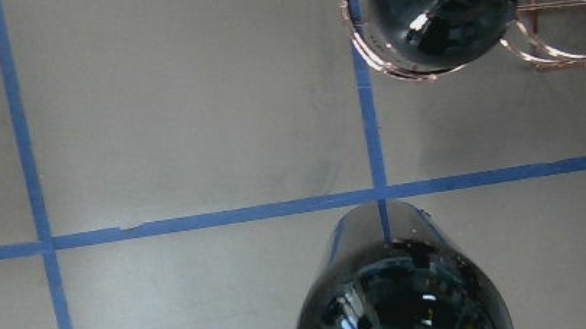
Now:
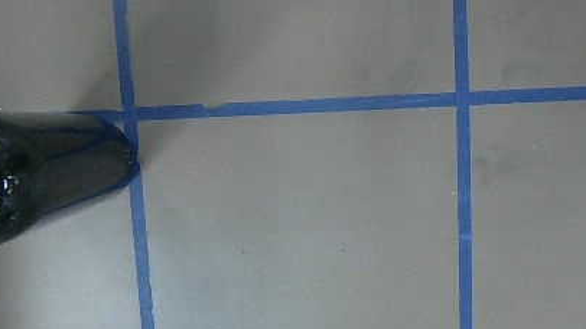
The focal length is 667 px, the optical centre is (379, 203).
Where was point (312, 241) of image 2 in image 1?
out of view
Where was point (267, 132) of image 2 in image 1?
[188, 248]
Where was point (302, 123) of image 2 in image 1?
[222, 235]
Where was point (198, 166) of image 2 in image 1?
[123, 289]
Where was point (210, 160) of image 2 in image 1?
[134, 282]
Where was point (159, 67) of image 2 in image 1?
[72, 195]
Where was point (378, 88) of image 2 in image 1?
[295, 193]
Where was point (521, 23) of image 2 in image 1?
[432, 113]
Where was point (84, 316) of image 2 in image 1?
out of view
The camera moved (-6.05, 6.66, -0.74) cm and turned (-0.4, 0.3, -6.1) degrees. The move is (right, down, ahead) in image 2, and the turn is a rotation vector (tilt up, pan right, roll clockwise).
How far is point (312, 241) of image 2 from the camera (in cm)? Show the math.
Same point in image 1: out of view, so can't triangulate
Depth: about 50.4 cm
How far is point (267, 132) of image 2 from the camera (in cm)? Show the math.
Same point in image 1: (188, 248)
Lens distortion: small
With the camera's turn undone = (188, 248) rotated by (0.4, -0.3, 6.1) degrees = (181, 223)
Disparity in y = 223 - 132 = 91 px
Pixels from centre = 223 - 203 = 20 px
Depth = (focal length * move down - pixels from centre * move ahead) / disparity = (667 * 6.66 - 20 * (-0.74)) / 91 = (4442.22 - (-14.8)) / 91 = 4457.02 / 91 = 49.0 cm
